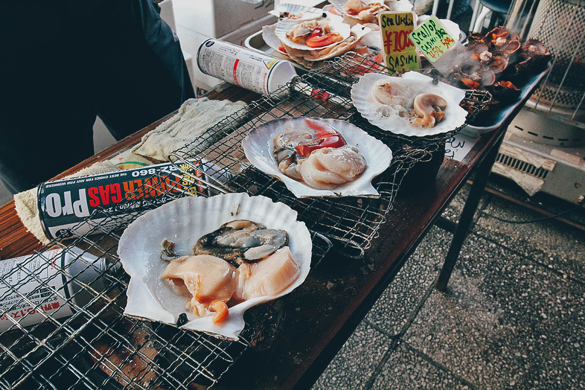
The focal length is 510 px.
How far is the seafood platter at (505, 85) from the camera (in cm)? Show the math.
Endpoints: (549, 52), (470, 133)
Physical size ≈ 15.5 cm
Size in the image = √((549 - 470)² + (133 - 52)²) = 113 px
Distance = focal length × physical size / size in the image = 510 × 15.5 / 113 = 70.0 cm
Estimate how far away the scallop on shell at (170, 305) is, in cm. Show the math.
Endpoints: (117, 252), (311, 252)
Physical size ≈ 17.1 cm
Size in the image = 311 - 117 = 194 px
Distance = focal length × physical size / size in the image = 510 × 17.1 / 194 = 45.0 cm
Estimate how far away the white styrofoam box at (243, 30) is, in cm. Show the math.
Endpoints: (225, 41), (275, 17)
Physical size ≈ 12.3 cm
Size in the image = √((275 - 225)² + (41 - 17)²) = 55 px
Distance = focal length × physical size / size in the image = 510 × 12.3 / 55 = 114.1 cm
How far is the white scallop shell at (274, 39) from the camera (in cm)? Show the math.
Endpoints: (270, 24), (281, 53)
Physical size ≈ 5.1 cm
Size in the image = √((281 - 270)² + (53 - 24)²) = 31 px
Distance = focal length × physical size / size in the image = 510 × 5.1 / 31 = 83.9 cm
